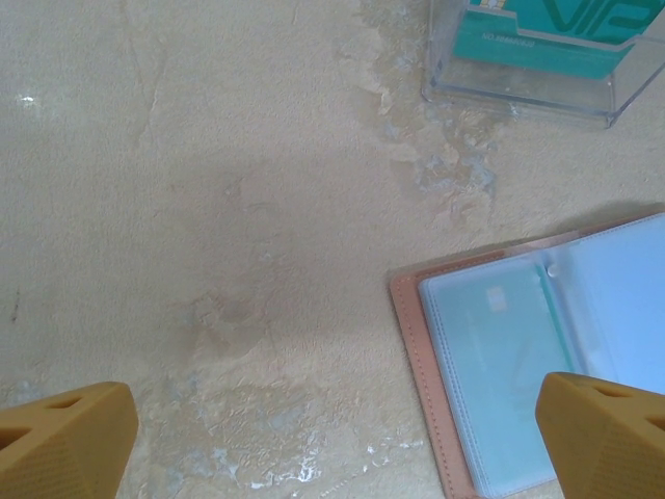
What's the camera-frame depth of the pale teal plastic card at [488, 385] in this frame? approximately 18.1 cm
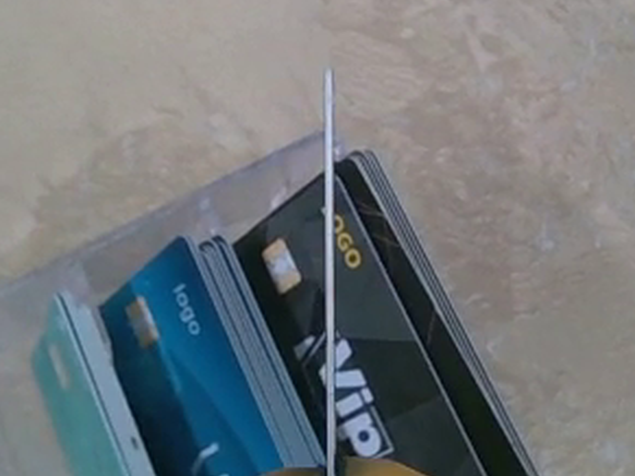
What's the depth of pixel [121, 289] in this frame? approximately 20.5 cm
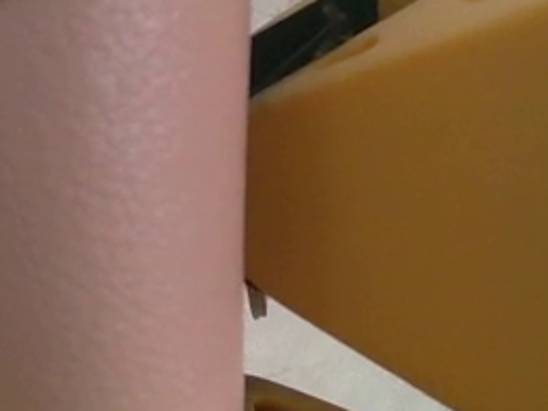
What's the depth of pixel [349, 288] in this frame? approximately 6.4 cm
